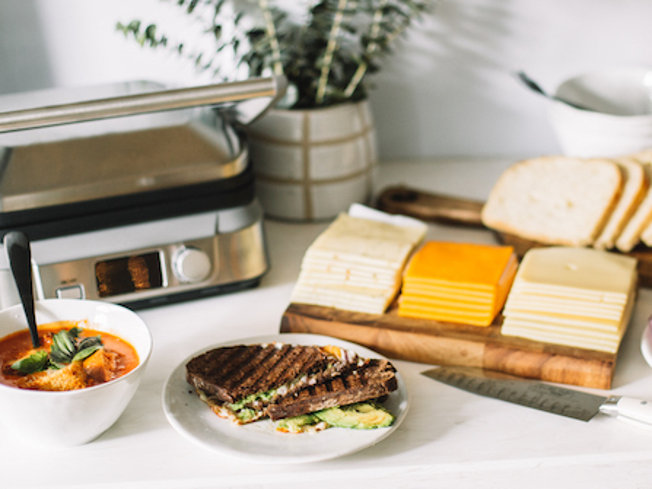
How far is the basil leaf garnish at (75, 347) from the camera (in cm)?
91.7
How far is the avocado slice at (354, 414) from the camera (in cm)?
93.1
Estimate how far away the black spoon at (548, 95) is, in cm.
158.8
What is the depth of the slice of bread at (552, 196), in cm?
137.4
